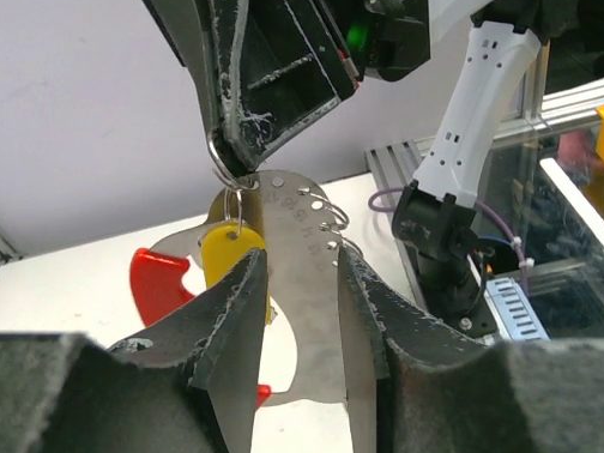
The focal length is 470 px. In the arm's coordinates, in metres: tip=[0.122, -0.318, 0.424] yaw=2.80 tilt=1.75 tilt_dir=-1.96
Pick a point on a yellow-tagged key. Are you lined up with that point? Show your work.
Yellow-tagged key: pixel (224, 246)
Where the gripper would land, going straight down: (314, 284)
Error right in the image ≈ -0.025 m
Error up in the image ≈ 0.005 m
Image right, in the arm's axes = (cos(yaw), sin(yaw)) = (cos(2.80), sin(2.80)) = (-0.942, 0.335)
Image up, in the arm's axes = (-sin(yaw), cos(yaw)) = (-0.335, -0.942)
Move = error right * image right + error up * image up = -0.025 * (-0.942, 0.335) + 0.005 * (-0.335, -0.942) = (0.022, -0.013) m
New position = tip + move = (0.122, -0.318) + (0.022, -0.013) = (0.144, -0.331) m
Length of the move = sqrt(0.022^2 + (-0.013)^2) = 0.026 m
Lined up (within 0.02 m)? 0.026 >= 0.02, so no
